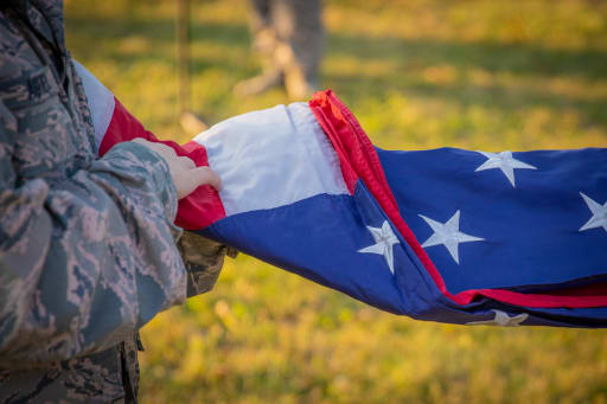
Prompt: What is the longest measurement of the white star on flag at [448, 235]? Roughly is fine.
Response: 66 mm.

